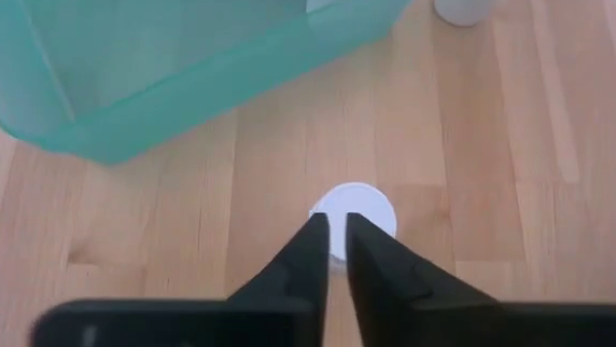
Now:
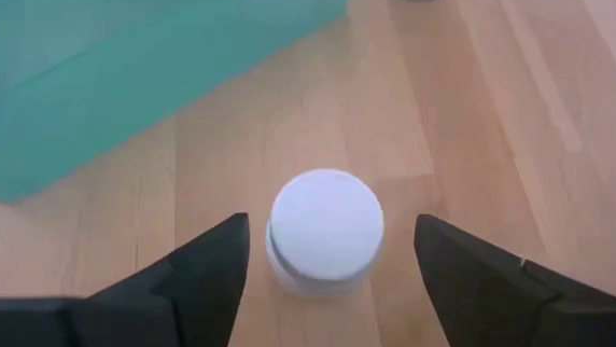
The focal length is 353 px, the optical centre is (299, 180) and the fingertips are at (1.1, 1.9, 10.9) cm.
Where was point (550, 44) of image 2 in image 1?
[573, 84]
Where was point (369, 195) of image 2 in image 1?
[385, 201]
